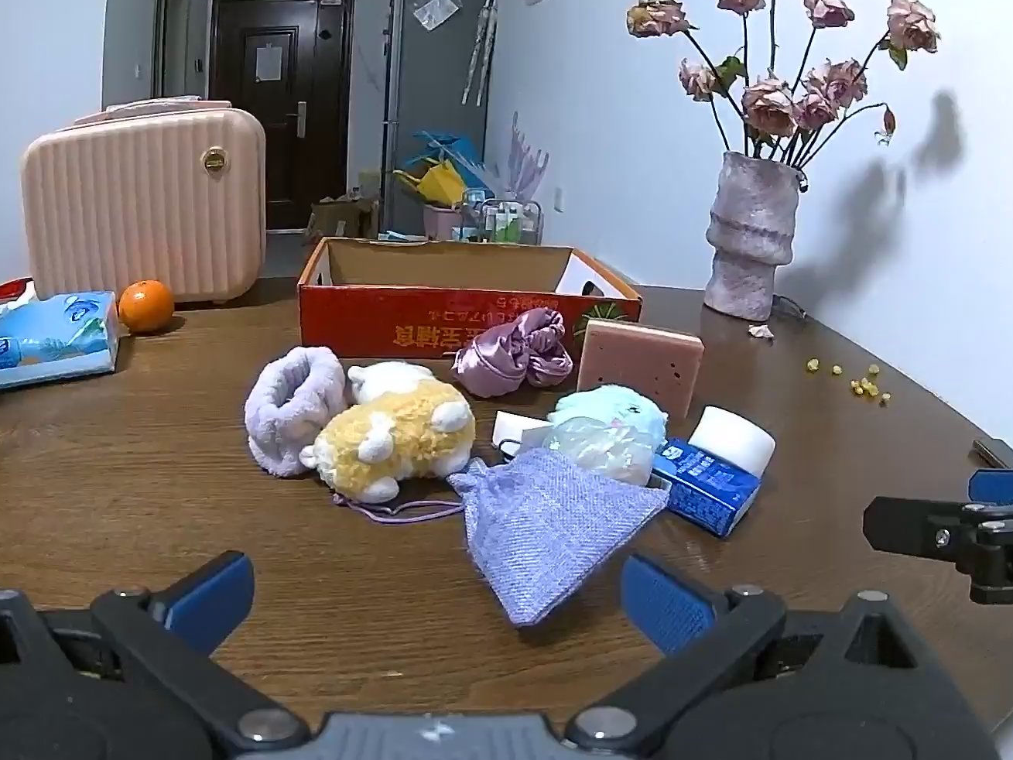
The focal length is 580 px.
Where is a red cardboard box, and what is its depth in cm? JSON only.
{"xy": [371, 299], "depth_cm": 51.3}
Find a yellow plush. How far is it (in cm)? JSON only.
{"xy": [410, 425], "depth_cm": 34.8}
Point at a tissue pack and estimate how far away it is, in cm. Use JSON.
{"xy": [66, 334], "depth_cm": 45.4}
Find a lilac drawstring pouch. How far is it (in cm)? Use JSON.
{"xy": [543, 519], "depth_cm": 27.6}
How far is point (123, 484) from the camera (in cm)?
34.7
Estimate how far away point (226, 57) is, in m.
3.910
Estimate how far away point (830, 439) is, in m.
0.461
